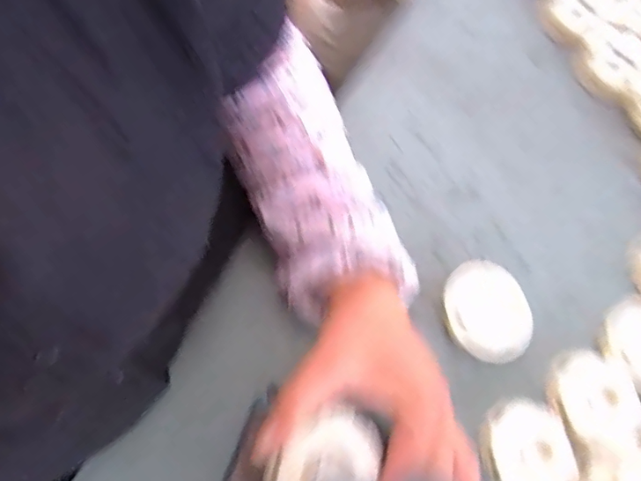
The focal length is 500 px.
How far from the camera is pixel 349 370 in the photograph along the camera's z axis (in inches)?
11.39

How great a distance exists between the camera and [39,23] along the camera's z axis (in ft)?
0.625

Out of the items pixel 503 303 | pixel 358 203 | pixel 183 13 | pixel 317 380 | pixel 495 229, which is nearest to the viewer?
pixel 183 13

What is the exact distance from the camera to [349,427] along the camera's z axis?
0.279m

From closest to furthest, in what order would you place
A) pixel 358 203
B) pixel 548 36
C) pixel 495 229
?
1. pixel 358 203
2. pixel 495 229
3. pixel 548 36

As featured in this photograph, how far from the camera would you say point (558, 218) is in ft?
1.391

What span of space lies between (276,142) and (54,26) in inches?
6.85

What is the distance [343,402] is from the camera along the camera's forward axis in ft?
0.930

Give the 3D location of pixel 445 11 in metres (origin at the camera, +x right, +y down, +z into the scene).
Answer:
(0.126, -0.229, 0.501)

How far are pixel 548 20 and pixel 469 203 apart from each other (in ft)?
0.684

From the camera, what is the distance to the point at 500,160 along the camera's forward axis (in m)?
0.443

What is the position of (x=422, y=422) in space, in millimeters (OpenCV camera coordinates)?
(57, 101, 279)

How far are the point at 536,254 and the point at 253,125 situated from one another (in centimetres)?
25.4

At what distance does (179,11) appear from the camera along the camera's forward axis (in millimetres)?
220

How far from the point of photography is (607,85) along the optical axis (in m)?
0.459

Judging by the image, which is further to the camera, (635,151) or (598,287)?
(635,151)

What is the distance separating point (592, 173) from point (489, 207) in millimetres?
98

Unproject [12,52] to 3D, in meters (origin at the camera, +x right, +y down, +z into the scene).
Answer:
(-0.115, -0.070, 0.190)

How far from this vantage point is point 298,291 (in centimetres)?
33.7

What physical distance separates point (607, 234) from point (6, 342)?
42.9 cm

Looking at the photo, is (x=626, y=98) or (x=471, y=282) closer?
(x=471, y=282)

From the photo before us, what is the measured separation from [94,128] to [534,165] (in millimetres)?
362
